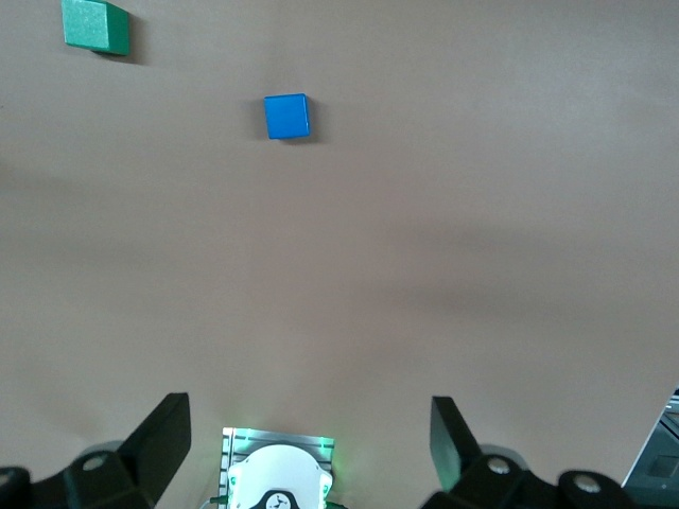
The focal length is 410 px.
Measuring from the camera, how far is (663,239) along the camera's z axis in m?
0.618

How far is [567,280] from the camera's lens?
63.5 centimetres

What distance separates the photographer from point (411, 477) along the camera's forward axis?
759 mm

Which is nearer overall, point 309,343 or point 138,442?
point 138,442

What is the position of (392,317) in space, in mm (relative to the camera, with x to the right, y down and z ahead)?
(78, 96, 645)

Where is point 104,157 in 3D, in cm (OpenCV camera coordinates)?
(-31.9, -13.3, 54.6)

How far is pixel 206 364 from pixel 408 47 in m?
0.554

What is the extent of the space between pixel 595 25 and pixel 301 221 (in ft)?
1.497

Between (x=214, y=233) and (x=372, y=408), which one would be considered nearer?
(x=214, y=233)

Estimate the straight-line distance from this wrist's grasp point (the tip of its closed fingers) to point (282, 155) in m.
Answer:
0.443

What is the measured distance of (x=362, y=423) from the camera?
2.337ft

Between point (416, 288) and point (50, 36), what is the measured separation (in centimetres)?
58.2

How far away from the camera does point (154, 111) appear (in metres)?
0.529

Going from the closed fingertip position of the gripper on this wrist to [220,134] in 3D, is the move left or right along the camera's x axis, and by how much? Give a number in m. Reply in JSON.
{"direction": "left", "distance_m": 0.151}

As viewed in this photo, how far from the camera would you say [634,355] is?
0.687m

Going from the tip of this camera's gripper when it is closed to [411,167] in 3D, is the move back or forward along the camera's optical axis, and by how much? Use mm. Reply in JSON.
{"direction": "forward", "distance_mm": 403}

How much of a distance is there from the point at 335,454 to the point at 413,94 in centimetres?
60.9

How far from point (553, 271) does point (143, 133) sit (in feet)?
2.042

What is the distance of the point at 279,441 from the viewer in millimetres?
722

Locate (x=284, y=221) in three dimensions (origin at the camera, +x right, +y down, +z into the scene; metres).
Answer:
(-0.082, -0.050, 0.586)

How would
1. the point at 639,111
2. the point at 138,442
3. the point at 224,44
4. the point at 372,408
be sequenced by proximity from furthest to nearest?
1. the point at 372,408
2. the point at 639,111
3. the point at 224,44
4. the point at 138,442

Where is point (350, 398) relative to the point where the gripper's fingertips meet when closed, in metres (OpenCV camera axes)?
(0.025, 0.181, 0.530)

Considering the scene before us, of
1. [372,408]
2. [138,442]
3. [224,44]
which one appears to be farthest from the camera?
[372,408]

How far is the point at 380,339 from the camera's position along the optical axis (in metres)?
0.657

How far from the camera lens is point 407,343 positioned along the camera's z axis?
0.662 meters

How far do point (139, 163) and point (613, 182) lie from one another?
2.183ft

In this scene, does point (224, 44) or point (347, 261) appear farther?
point (347, 261)
